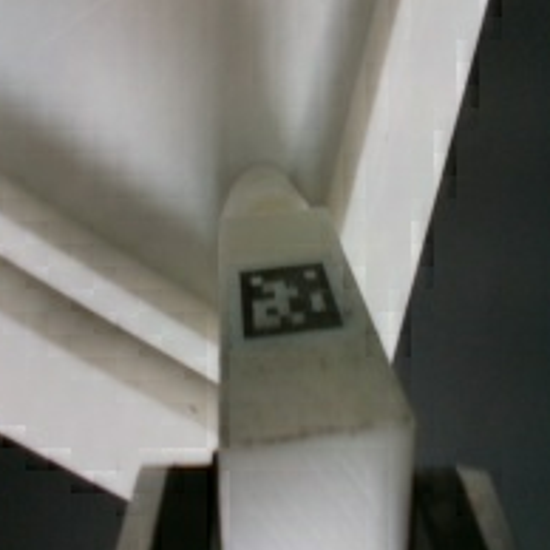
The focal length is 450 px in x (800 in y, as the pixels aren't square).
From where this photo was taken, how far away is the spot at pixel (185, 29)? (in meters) about 0.154 m
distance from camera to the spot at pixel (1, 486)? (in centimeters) about 16.7 cm
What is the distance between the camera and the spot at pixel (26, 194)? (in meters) about 0.152 m
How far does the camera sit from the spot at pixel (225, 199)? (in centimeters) about 16.2 cm
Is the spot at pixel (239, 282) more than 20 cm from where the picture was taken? no
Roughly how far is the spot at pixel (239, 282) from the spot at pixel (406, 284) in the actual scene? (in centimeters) about 8.0 cm
